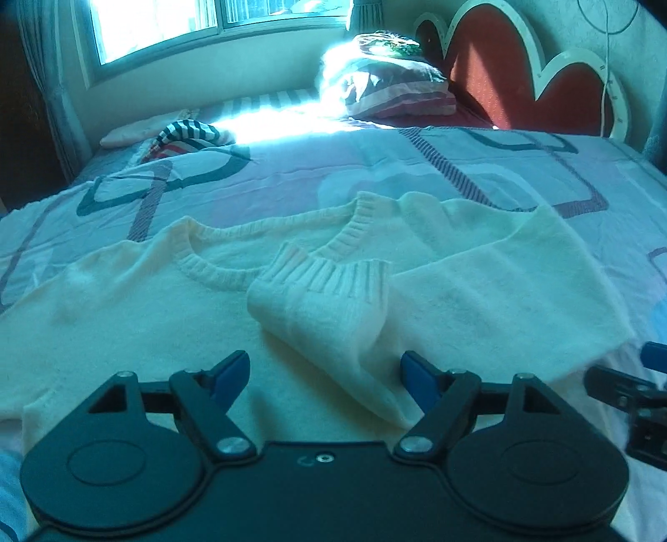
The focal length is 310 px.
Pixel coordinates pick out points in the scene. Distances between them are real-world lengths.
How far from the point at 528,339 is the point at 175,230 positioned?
277 millimetres

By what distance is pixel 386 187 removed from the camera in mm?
285

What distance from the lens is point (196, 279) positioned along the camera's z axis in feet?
0.69

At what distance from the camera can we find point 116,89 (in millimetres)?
1264

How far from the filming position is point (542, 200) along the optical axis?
10.81 inches

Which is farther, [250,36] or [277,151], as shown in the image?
[250,36]

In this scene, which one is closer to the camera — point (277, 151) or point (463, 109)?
point (277, 151)

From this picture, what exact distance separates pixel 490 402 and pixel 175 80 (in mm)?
2002

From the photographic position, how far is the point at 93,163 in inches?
45.05

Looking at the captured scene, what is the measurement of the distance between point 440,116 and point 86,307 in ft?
4.47

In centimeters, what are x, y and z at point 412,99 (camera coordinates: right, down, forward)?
(34.4, -73.9, 106.1)

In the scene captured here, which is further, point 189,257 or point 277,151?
point 277,151

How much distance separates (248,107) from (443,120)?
944mm

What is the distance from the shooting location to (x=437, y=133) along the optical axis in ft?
1.27

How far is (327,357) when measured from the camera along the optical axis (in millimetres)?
144

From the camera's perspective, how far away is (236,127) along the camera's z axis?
1.14 meters

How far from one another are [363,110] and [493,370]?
3.961 ft

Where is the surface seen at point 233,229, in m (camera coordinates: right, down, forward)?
(-0.078, -0.045, 0.250)

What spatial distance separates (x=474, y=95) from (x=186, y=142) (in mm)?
1229

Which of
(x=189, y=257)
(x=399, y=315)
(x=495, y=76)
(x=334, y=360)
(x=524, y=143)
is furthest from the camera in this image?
(x=495, y=76)

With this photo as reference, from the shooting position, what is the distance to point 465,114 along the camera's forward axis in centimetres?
114.1

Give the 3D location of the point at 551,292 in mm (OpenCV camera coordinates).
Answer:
(163, 7, 182)

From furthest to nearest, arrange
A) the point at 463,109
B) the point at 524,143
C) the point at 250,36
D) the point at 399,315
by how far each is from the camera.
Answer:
1. the point at 250,36
2. the point at 463,109
3. the point at 524,143
4. the point at 399,315
